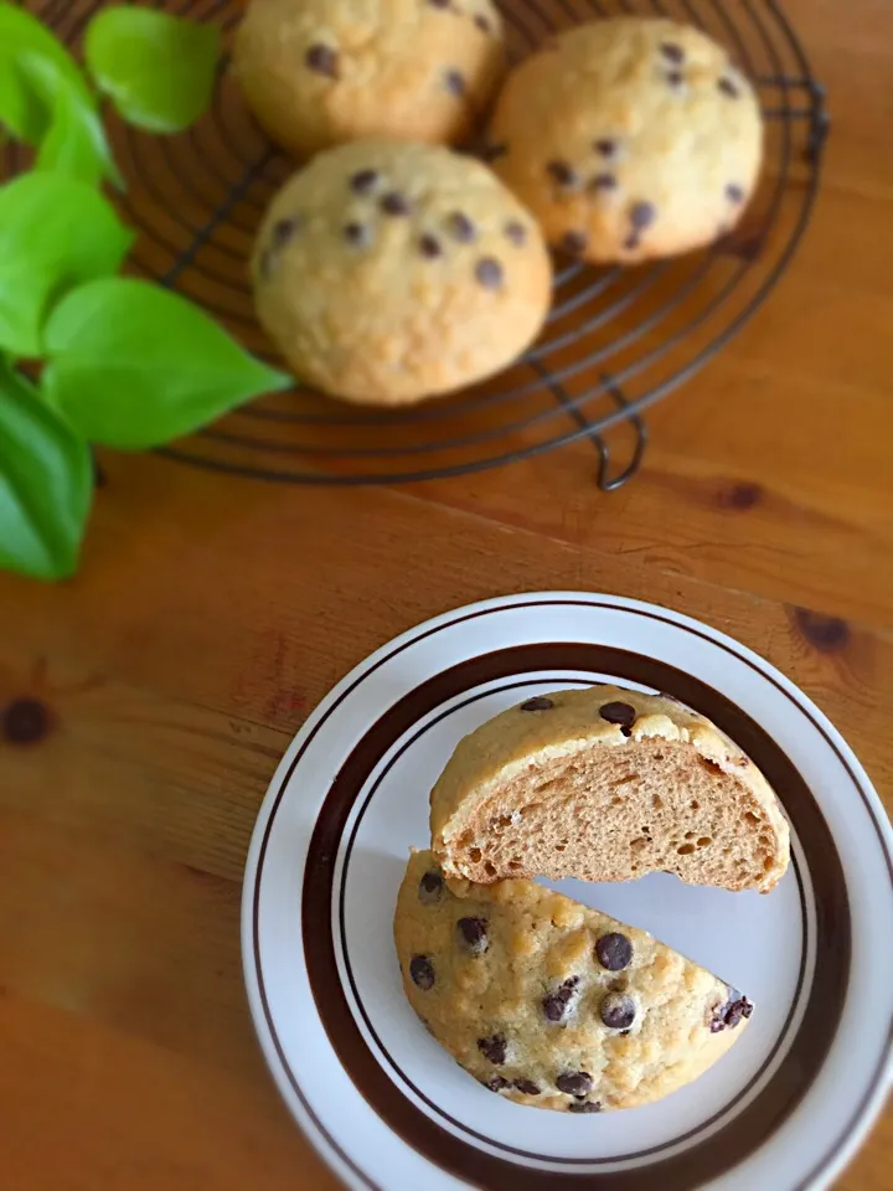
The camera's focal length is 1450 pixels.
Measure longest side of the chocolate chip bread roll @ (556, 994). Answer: About 9.1 cm
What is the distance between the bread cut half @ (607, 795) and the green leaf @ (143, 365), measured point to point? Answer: About 16.8 cm
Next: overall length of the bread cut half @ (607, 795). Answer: About 9.3 cm
